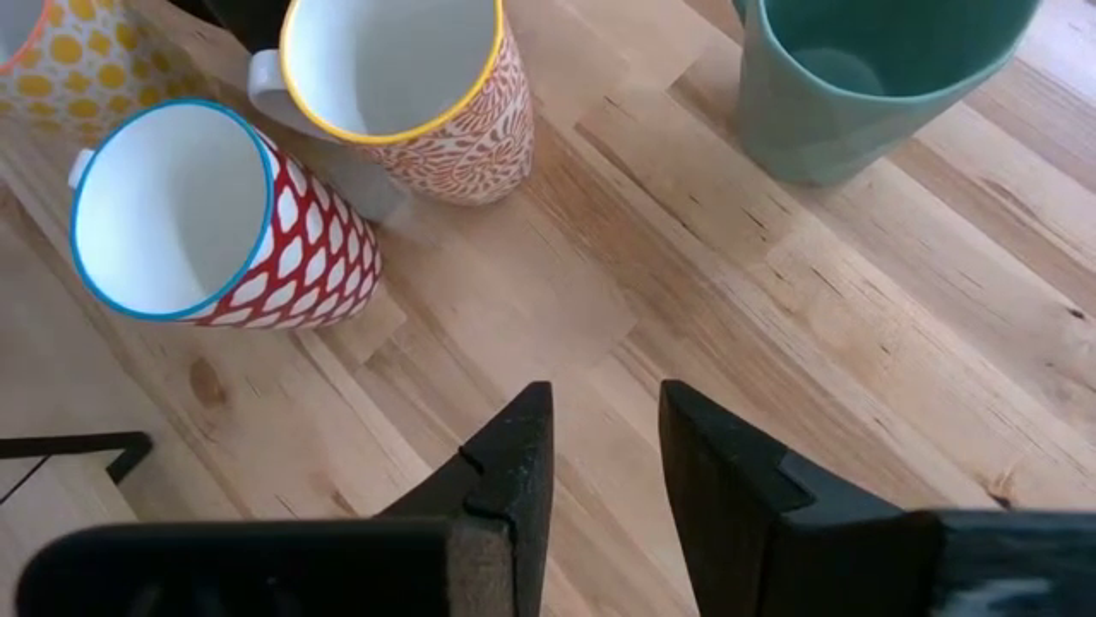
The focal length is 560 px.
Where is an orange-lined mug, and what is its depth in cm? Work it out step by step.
Pixel: (398, 71)
Edge pixels: (254, 102), (530, 102)
Apparent size = 530 - 254 = 276 px
Actual size ≈ 11.2 cm
Distance = focal length * actual size / apparent size = 560 * 11.2 / 276 = 22.7 cm
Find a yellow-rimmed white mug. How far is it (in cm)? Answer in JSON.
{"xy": [93, 67], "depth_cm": 25.0}
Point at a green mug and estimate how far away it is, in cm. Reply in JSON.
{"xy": [858, 65], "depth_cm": 26.5}
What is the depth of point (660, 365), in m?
0.271
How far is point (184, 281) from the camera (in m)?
0.235
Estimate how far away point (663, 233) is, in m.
0.280
